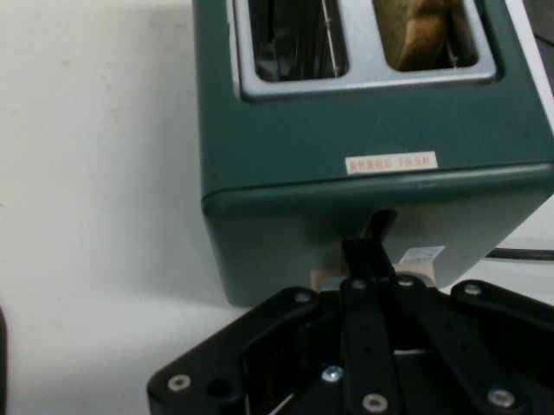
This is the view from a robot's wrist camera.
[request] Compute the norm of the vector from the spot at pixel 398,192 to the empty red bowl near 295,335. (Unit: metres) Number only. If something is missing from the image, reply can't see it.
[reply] can't see it
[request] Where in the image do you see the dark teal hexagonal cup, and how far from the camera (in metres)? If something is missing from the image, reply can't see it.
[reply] can't see it
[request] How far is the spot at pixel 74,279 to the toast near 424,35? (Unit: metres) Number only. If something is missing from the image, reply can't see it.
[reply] 0.237
